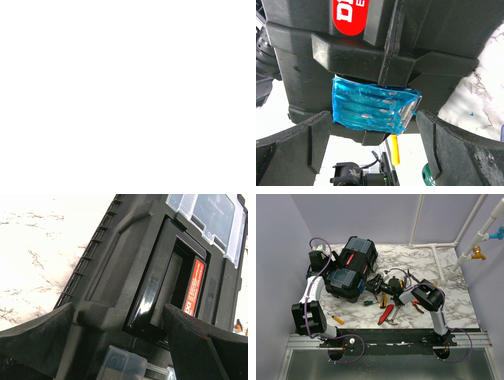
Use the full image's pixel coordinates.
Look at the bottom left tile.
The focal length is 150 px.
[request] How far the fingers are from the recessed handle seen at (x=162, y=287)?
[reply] Approximately 0.050 m.
